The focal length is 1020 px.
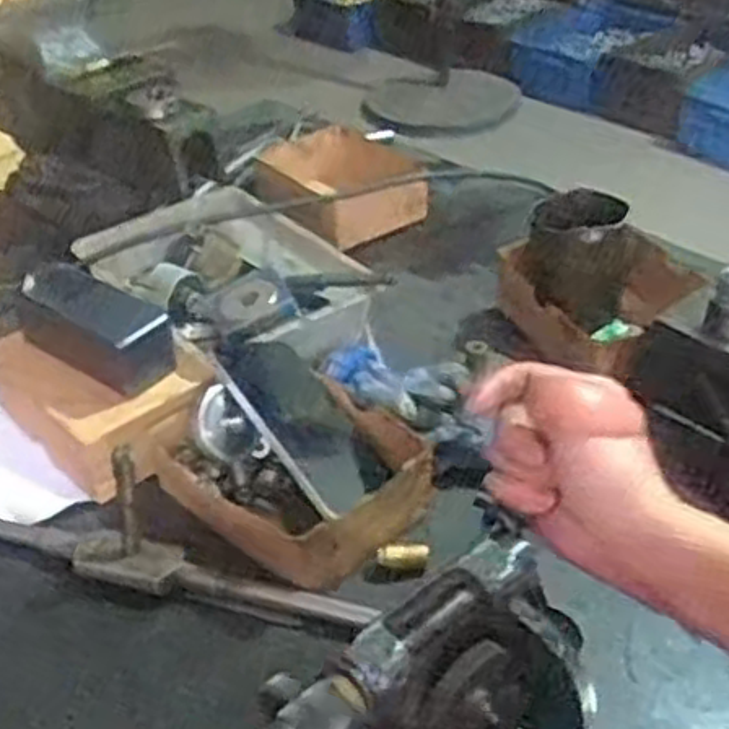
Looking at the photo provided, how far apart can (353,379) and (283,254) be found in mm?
219

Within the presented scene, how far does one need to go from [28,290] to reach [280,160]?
44.2 cm

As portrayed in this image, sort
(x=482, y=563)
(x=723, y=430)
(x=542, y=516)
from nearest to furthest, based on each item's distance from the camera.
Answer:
(x=482, y=563) < (x=542, y=516) < (x=723, y=430)

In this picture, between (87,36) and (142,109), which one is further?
(87,36)

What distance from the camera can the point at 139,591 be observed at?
65.0 centimetres

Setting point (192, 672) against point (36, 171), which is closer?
point (192, 672)

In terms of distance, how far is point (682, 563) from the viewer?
1.539 feet

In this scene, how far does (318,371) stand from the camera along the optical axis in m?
0.778

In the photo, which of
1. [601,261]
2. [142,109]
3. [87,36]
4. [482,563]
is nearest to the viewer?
[482,563]

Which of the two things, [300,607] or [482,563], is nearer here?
[482,563]

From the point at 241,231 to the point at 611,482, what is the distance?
561 millimetres

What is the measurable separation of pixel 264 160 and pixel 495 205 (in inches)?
10.49

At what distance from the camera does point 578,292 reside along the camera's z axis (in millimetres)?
904

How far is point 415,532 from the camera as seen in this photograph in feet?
2.332

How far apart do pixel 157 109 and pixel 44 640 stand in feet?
1.859

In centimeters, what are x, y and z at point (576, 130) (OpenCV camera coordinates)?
(54.3, -60.3, 270.6)

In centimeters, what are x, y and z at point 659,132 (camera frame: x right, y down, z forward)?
(77.2, -61.0, 277.9)

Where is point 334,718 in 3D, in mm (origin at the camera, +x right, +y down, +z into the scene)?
(-12, 135, 385)

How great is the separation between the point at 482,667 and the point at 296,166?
814mm

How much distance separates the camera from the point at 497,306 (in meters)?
0.962

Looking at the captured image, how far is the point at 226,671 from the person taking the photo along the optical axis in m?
0.613

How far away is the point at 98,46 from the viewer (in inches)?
44.85

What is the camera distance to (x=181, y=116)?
1.005m
